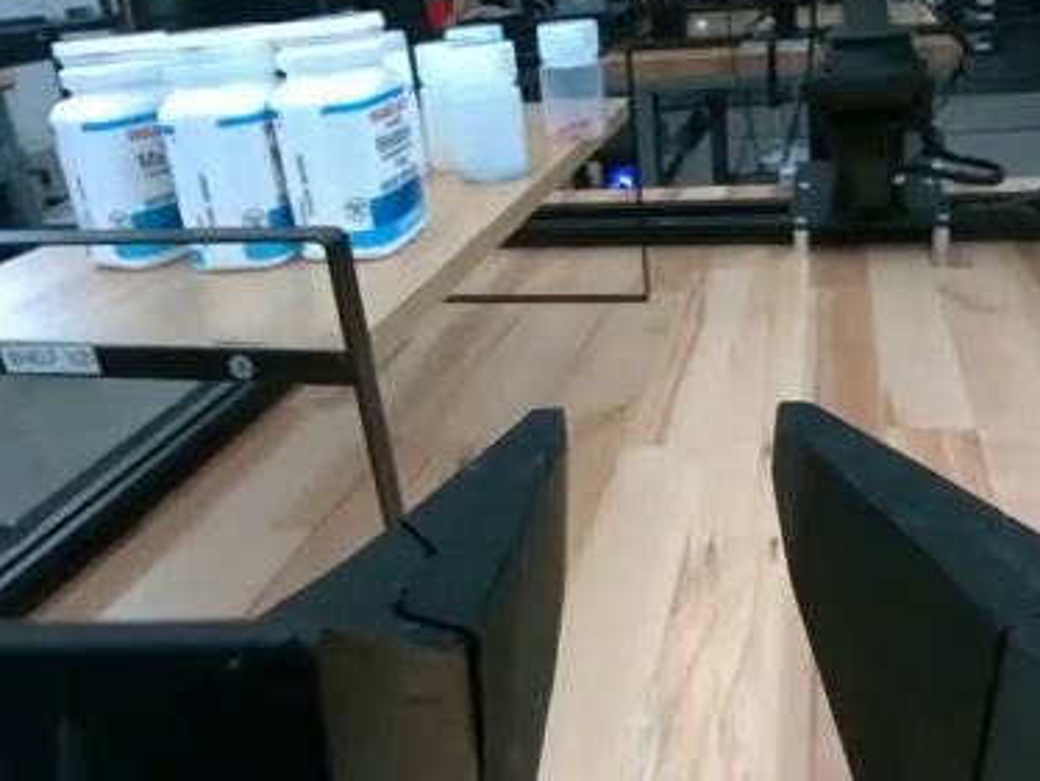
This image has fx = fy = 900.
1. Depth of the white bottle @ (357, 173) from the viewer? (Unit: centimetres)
30.8 centimetres
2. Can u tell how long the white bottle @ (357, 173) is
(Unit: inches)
2.9 inches
